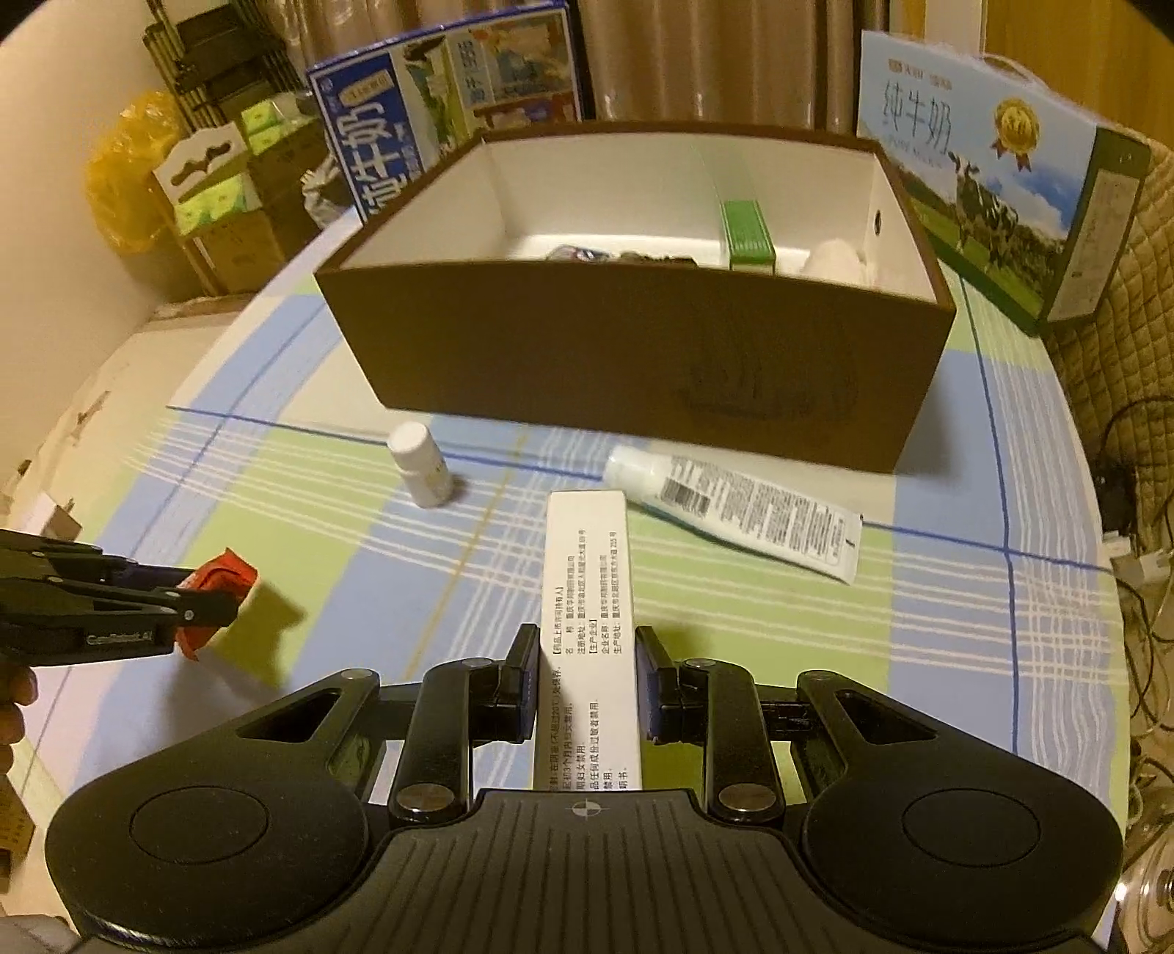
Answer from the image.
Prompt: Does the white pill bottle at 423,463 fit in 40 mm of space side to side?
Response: Yes.

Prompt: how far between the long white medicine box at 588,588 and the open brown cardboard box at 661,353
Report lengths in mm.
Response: 161

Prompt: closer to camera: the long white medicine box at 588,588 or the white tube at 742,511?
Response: long white medicine box

